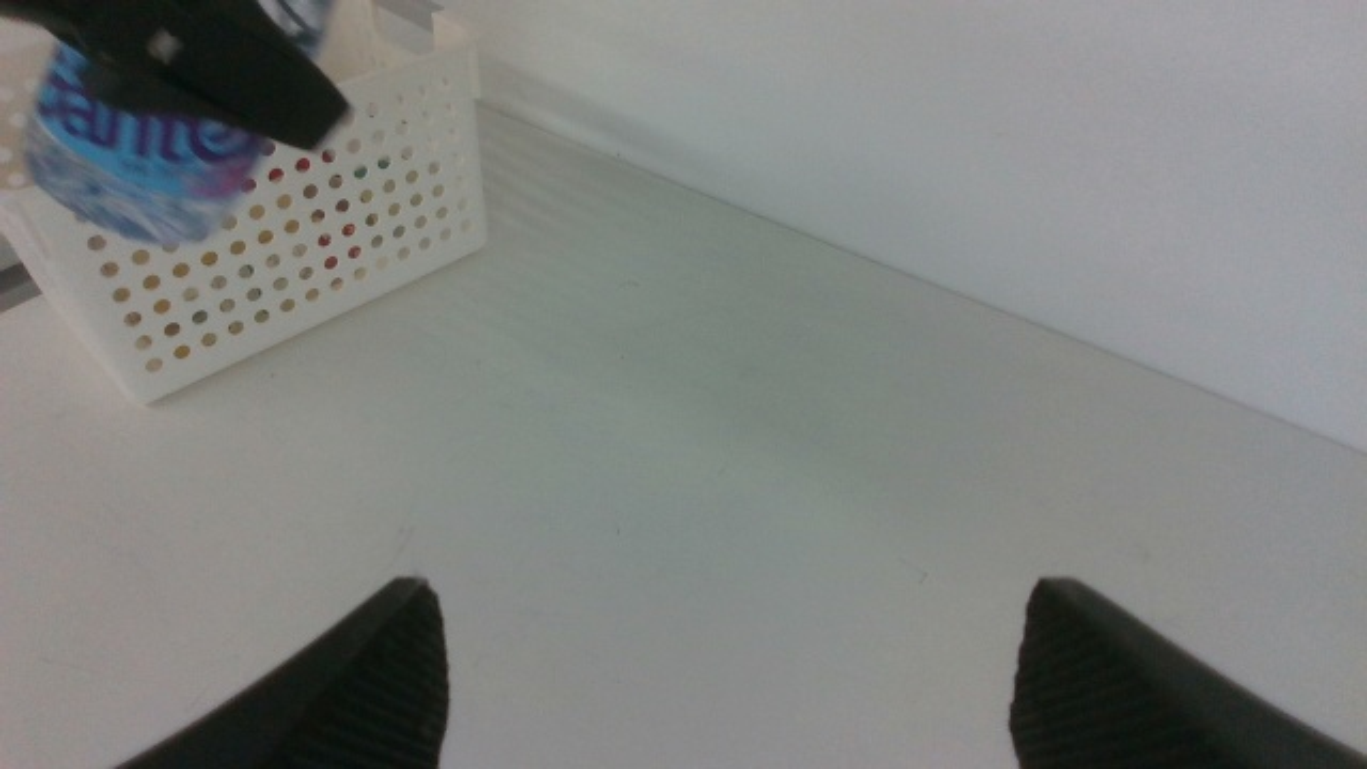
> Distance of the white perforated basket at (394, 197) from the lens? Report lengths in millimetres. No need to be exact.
About 568 millimeters.
